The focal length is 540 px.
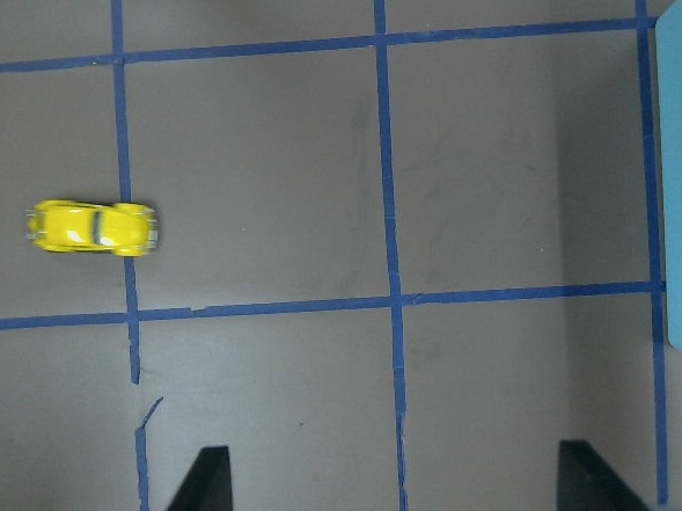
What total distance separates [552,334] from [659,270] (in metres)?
0.112

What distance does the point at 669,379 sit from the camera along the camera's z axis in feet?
1.600

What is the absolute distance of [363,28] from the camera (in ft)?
1.616

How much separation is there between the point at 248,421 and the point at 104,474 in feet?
0.487

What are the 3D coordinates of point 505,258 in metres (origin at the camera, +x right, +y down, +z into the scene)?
(0.151, 0.003, 0.492)

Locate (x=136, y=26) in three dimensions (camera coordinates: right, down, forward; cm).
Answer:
(-18.9, -21.2, 50.2)

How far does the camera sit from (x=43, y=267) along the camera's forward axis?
0.514 metres

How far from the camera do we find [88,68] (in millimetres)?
505

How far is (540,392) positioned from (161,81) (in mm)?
453

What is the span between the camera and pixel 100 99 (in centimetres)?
50.6

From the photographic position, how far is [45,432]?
51.7cm

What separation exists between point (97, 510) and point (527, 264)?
0.469m

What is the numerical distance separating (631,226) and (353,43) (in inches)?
11.94

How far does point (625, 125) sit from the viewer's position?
19.05 inches

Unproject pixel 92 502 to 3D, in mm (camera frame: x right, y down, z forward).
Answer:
(-239, 237, 516)

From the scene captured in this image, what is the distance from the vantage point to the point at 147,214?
0.500 meters

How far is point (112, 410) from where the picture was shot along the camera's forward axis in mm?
513

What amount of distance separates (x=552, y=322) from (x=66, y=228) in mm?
447
